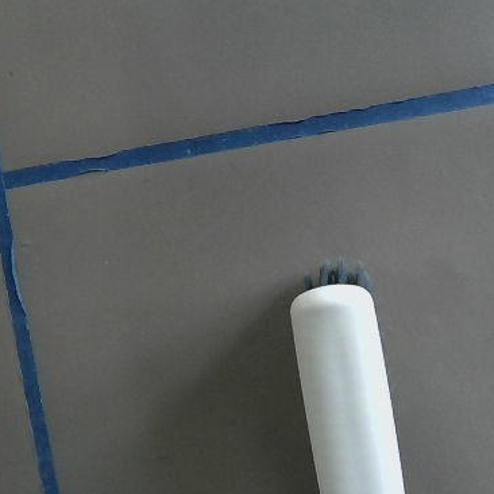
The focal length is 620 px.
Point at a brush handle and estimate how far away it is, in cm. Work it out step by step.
Pixel: (336, 338)
Edge pixels: (310, 440), (394, 426)
Size in the image = √((394 - 310)² + (440 - 426)²) = 85 px
Real size ≈ 3.9 cm
Distance from the camera = focal length × real size / size in the image = 620 × 3.9 / 85 = 28.4 cm
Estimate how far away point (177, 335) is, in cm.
35.1
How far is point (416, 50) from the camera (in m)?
0.326
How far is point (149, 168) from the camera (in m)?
0.345
